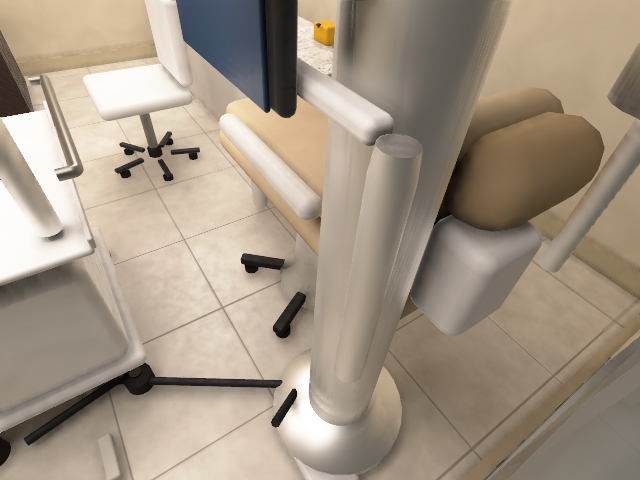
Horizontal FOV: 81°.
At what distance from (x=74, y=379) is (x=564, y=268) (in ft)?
8.76

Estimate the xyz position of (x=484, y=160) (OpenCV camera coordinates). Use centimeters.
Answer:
(33.1, -16.0, 75.4)

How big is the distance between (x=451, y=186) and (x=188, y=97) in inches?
85.91

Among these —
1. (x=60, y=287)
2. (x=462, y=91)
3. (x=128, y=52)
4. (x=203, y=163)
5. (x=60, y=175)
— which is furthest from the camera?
(x=128, y=52)

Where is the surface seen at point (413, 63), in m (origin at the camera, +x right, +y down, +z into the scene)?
(0.130, -0.245, 0.520)

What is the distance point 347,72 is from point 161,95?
221.3 centimetres

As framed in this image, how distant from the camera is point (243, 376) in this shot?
1741mm

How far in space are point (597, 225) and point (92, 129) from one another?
3.87 m

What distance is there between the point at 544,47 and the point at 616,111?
1.786 ft

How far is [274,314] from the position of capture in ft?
6.53

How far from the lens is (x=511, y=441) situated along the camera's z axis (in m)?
1.57

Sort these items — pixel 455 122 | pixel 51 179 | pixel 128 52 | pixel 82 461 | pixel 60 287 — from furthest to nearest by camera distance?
pixel 128 52
pixel 82 461
pixel 51 179
pixel 60 287
pixel 455 122

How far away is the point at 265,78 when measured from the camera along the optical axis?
0.58m

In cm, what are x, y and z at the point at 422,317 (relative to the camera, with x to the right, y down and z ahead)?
(55.5, 42.0, 202.8)

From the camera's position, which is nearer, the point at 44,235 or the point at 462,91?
the point at 462,91

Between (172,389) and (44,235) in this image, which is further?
(172,389)

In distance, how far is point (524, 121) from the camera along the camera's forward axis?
858 mm

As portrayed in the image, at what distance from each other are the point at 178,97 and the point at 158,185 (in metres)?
0.66

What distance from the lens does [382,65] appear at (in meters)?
0.54

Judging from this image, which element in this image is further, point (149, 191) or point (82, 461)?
point (149, 191)

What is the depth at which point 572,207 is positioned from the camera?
2.37 meters

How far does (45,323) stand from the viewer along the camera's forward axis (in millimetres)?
1233

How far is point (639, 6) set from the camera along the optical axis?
177.4cm
